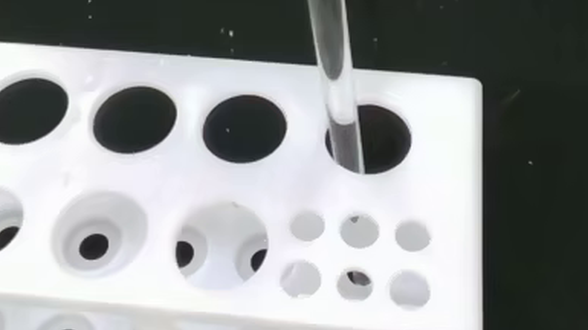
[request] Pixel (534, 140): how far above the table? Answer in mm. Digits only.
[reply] 0
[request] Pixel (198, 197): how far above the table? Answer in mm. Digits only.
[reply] 91
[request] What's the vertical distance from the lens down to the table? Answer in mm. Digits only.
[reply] 292
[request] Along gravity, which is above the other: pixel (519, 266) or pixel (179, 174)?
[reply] pixel (179, 174)
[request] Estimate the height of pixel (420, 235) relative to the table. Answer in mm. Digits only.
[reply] 90
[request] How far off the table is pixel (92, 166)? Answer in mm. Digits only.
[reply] 90
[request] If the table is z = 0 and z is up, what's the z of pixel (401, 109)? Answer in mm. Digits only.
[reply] 91
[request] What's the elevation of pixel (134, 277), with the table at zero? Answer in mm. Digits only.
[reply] 91
